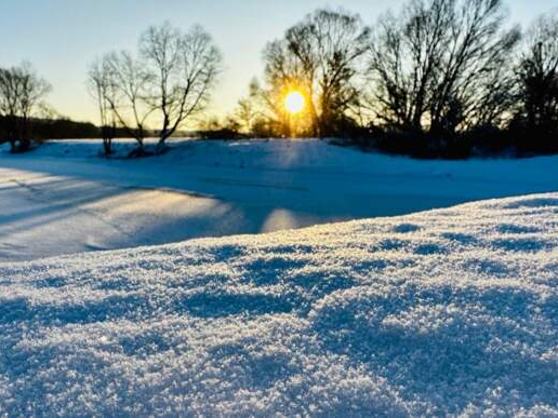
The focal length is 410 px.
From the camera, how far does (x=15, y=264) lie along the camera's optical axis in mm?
2521

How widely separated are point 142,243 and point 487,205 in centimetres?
418

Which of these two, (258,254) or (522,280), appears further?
(258,254)

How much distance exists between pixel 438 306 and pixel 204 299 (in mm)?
894

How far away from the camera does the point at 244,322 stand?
147 centimetres

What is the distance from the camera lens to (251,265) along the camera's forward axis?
2039mm

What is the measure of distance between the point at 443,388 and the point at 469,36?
915 inches

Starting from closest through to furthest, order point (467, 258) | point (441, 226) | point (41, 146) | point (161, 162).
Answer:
point (467, 258) < point (441, 226) < point (161, 162) < point (41, 146)

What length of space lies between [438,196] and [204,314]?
30.7 feet

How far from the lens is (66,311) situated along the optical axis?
163 centimetres

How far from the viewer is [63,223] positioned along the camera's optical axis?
6.65 metres

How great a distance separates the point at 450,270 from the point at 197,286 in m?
1.10

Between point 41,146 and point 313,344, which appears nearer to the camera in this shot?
point 313,344

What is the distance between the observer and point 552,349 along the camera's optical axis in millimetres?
1212

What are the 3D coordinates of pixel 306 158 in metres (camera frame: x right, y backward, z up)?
(1.21, -18.20, 2.25)

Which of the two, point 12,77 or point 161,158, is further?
point 12,77

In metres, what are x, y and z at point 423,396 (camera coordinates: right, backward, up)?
(0.37, -1.07, -0.49)

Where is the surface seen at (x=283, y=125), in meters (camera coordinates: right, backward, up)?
(0.38, -34.32, 6.97)

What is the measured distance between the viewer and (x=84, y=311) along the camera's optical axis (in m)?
1.62

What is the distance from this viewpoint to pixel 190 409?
3.39 ft

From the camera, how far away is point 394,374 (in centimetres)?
116

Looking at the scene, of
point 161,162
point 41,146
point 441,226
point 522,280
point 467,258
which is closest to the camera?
point 522,280

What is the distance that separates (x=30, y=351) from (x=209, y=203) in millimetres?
7720
